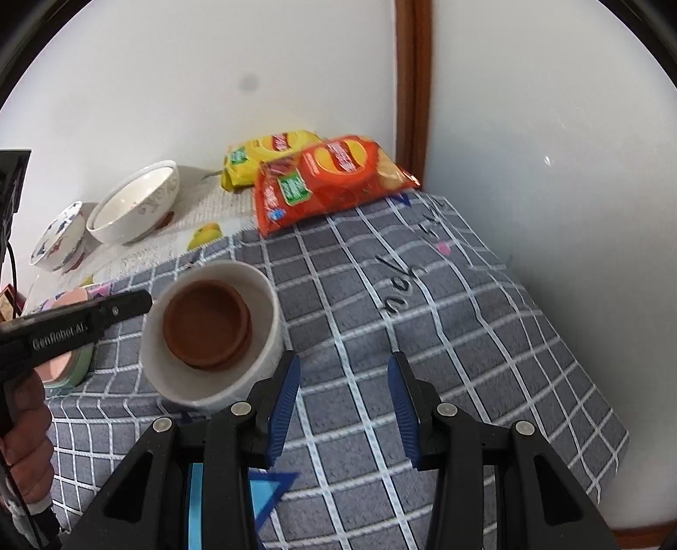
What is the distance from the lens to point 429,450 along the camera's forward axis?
0.060m

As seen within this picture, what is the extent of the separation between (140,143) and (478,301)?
0.608 m

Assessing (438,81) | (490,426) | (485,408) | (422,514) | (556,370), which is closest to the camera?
(490,426)

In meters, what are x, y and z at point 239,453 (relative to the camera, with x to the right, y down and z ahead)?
(-0.027, 0.046, 0.056)

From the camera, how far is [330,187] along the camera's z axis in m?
0.301

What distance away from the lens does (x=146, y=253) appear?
1.040 ft

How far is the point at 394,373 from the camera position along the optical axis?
0.101 meters

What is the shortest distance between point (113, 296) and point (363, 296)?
0.200m

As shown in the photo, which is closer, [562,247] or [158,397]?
[158,397]

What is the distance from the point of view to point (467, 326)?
0.702 feet

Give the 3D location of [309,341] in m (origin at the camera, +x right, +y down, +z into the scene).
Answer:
(-0.025, 0.055, 0.217)

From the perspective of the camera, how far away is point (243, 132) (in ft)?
1.445

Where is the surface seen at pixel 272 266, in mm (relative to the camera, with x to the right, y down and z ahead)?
(-70, -10, 280)

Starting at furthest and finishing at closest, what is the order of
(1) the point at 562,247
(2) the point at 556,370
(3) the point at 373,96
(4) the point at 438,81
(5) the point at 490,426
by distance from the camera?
(3) the point at 373,96
(4) the point at 438,81
(1) the point at 562,247
(2) the point at 556,370
(5) the point at 490,426

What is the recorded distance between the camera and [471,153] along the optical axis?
1.229ft

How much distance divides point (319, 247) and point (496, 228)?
28.5 centimetres

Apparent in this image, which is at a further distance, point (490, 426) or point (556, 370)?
point (556, 370)

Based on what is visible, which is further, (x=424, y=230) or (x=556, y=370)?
(x=424, y=230)

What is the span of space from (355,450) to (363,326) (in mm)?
98

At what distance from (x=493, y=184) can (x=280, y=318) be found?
1.208ft

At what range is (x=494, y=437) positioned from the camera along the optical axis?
61 millimetres

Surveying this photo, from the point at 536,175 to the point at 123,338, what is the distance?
543 millimetres

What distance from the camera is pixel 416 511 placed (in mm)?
123
